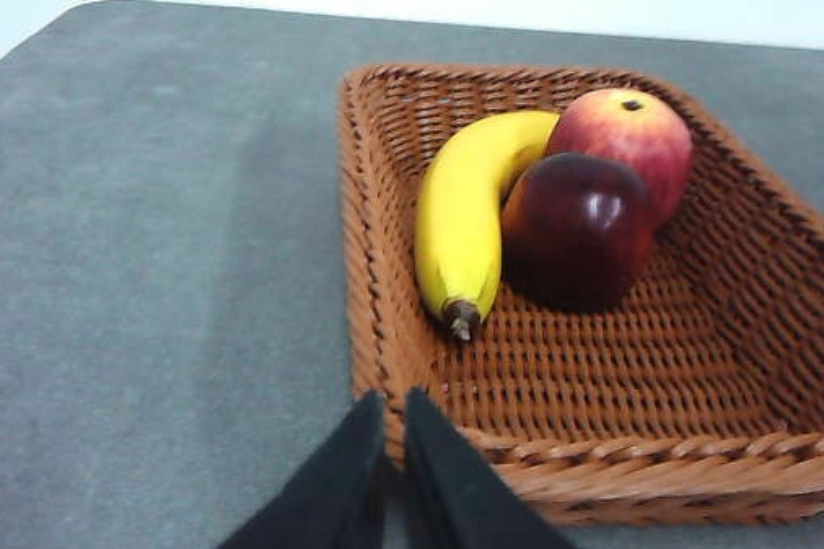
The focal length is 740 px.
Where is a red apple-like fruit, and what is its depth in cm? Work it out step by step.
Location: (627, 126)
Endpoints: (570, 105), (685, 182)
Apparent size = √((685 - 570)² + (182 - 105)²) = 138 px
True size ≈ 6.6 cm
Depth = focal length · true size / apparent size = 740 · 6.6 / 138 = 35.4 cm
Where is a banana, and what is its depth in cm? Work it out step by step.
Location: (474, 168)
Endpoints: (419, 195), (499, 223)
Apparent size = √((499 - 419)² + (223 - 195)²) = 85 px
True size ≈ 3.9 cm
Depth = focal length · true size / apparent size = 740 · 3.9 / 85 = 34.0 cm
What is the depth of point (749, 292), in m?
0.317
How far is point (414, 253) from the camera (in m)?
0.320
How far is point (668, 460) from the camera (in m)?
0.195
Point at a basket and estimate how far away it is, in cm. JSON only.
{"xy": [735, 395], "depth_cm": 29.1}
